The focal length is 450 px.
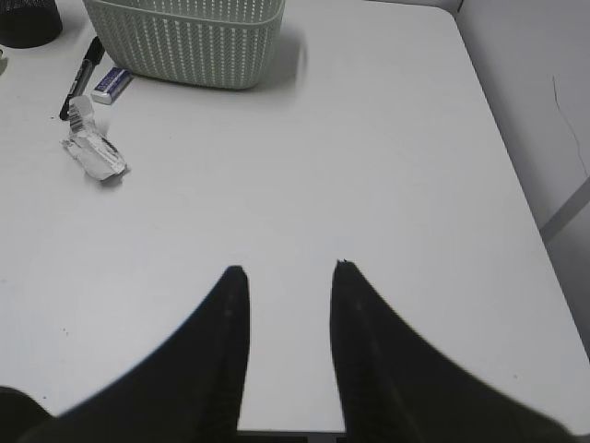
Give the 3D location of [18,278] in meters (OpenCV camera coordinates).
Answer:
(-0.216, 0.058, 0.355)

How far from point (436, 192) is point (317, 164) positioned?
12.1 centimetres

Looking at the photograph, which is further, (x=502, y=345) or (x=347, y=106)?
(x=347, y=106)

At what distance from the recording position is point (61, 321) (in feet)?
1.106

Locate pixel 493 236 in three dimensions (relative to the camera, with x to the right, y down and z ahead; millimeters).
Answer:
(183, 31, 423)

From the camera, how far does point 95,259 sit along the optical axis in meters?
0.370

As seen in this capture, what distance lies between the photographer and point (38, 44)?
20.87 inches

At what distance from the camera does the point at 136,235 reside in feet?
1.270

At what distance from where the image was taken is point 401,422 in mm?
58

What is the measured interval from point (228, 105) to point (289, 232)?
7.05 inches

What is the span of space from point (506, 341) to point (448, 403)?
1.122ft

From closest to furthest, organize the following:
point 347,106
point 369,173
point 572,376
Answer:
1. point 572,376
2. point 369,173
3. point 347,106

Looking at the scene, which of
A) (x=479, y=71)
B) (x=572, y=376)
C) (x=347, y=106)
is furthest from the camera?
(x=479, y=71)

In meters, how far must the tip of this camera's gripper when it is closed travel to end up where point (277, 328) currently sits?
0.239

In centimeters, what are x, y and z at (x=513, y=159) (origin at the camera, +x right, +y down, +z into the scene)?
(24.9, -5.1, 52.3)

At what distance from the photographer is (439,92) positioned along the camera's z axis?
1.799 ft

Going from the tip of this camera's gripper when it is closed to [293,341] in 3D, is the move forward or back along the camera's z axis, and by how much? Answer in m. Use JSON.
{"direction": "forward", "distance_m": 0.223}

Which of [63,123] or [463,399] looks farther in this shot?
[63,123]

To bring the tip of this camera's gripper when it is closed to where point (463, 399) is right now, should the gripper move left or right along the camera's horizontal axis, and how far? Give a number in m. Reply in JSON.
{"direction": "right", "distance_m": 0.025}

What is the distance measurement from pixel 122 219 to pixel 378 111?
0.298 meters

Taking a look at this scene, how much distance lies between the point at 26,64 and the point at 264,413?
1.495ft

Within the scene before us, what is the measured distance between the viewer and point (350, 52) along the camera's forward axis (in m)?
0.582

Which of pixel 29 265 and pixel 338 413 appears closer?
pixel 338 413

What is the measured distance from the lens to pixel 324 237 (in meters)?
0.403

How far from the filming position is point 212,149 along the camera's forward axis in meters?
0.458

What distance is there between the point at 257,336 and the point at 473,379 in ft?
0.944

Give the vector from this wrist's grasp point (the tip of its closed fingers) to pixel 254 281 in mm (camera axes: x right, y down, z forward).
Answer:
(-33, 39, 249)
